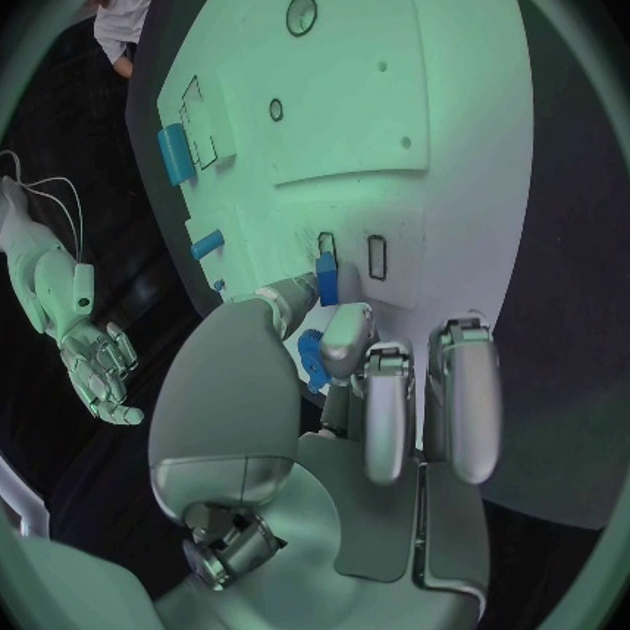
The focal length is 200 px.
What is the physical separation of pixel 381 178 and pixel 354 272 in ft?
0.162

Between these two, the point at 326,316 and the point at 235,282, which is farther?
the point at 235,282

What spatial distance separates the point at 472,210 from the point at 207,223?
265 millimetres

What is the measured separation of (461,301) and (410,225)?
4.9 cm

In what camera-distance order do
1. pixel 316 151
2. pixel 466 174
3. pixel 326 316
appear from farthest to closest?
1. pixel 326 316
2. pixel 316 151
3. pixel 466 174

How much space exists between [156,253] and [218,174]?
1.079 metres

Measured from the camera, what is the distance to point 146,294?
0.913m

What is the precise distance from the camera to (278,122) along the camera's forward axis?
0.345 ft

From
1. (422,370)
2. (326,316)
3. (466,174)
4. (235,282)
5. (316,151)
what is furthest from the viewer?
(235,282)

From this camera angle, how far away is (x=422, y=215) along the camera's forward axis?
0.090 metres

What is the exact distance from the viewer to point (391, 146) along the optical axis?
0.258 feet

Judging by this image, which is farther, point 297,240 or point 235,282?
point 235,282

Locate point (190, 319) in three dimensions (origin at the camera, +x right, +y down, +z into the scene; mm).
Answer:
(-823, 19, 1156)

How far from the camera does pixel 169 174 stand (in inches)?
7.03

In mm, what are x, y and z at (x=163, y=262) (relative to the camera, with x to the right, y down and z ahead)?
(-882, -254, 945)

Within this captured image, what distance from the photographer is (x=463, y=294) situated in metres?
0.097

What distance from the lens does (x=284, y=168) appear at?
0.121 meters

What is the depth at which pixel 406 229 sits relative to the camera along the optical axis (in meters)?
0.097

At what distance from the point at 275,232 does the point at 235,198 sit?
61 millimetres

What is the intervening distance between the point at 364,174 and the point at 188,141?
0.701 ft

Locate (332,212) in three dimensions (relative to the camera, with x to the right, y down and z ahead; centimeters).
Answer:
(1.1, -5.2, 11.9)

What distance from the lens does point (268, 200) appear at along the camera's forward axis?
15.6cm

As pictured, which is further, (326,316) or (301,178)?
(326,316)
